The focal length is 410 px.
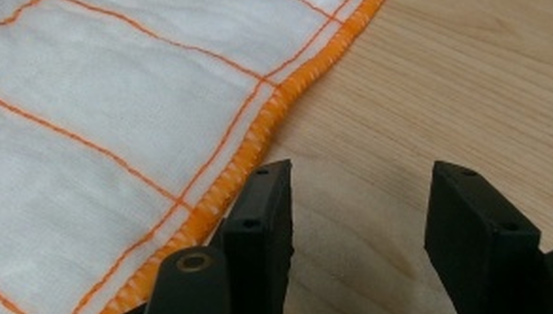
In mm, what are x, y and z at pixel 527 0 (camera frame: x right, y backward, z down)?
(108, -168, -67)

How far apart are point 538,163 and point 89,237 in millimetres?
140

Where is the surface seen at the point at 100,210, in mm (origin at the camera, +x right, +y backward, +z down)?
(-48, -119, 15)

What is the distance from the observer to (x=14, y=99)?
138 millimetres

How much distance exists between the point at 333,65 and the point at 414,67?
0.099ft

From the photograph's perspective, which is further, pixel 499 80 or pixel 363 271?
pixel 499 80

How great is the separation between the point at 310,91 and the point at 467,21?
0.246ft

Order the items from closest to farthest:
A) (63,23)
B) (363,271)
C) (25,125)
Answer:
(363,271) < (25,125) < (63,23)

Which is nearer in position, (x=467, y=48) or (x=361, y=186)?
(x=361, y=186)

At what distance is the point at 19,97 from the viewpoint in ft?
0.454

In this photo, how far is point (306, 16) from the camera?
0.517 ft

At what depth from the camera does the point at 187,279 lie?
0.213ft

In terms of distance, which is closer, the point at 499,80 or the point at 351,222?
the point at 351,222

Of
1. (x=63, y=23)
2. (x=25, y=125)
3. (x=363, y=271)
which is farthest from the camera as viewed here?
(x=63, y=23)

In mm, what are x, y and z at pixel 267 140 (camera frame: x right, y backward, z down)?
(-2, -130, -5)

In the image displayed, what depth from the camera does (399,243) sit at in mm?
115

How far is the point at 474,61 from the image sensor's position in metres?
0.150

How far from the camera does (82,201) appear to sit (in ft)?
0.395

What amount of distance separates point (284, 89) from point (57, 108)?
0.233 feet

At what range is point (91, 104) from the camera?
5.40 inches

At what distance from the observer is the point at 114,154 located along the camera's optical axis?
129 mm

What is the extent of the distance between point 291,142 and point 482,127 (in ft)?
0.217

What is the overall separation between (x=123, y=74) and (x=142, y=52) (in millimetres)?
11
